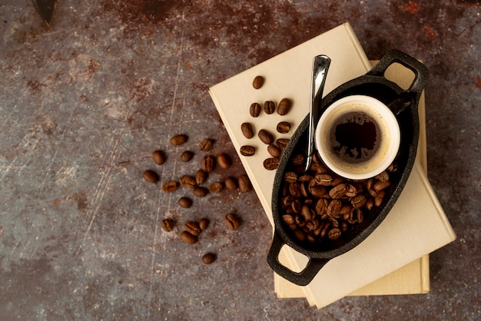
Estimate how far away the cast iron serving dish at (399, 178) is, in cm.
61.6
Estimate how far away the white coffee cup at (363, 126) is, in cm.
62.2
